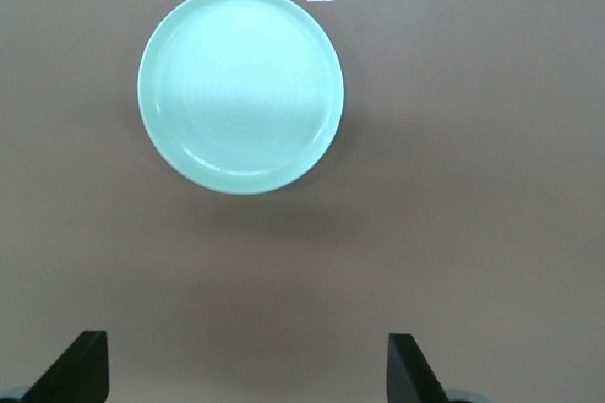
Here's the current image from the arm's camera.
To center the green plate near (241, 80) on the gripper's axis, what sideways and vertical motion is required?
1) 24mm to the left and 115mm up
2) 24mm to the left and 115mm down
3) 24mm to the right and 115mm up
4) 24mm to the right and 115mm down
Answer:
1
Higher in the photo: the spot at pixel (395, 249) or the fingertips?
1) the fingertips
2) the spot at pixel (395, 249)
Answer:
2
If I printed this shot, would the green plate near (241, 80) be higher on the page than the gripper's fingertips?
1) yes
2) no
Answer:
1
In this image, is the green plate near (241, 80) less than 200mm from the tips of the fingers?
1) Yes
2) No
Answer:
2
